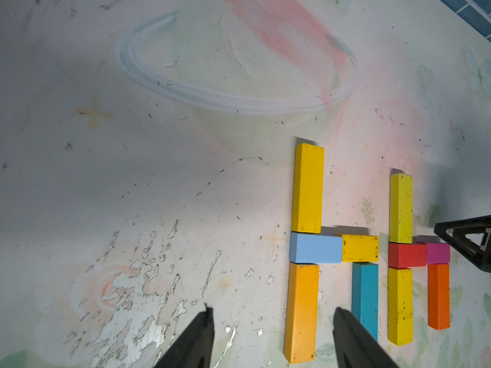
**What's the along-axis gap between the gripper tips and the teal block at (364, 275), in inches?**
4.6 in

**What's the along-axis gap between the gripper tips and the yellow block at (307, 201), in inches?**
5.2 in

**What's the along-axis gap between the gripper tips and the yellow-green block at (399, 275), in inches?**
5.4 in

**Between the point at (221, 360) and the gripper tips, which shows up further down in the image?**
the point at (221, 360)

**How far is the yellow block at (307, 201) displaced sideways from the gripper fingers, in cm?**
right: 3.5 cm

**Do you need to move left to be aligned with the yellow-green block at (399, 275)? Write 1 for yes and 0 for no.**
0

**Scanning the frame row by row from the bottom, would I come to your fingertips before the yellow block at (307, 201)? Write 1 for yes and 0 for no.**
1

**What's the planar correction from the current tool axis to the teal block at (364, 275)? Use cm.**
right: 10.8 cm; down: 10.4 cm

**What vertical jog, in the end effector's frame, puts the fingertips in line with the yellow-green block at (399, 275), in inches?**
down: 4.8 in

